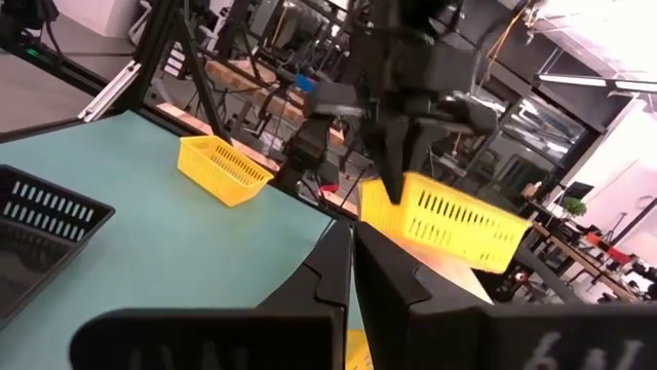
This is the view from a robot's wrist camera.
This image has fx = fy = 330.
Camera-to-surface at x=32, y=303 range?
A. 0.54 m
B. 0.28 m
B
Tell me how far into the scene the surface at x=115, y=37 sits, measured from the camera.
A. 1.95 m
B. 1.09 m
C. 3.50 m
C
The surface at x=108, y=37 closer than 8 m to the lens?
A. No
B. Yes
B
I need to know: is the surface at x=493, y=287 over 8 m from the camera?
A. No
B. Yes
A
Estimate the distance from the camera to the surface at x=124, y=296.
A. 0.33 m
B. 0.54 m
A
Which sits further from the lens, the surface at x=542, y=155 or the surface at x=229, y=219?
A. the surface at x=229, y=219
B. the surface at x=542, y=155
B
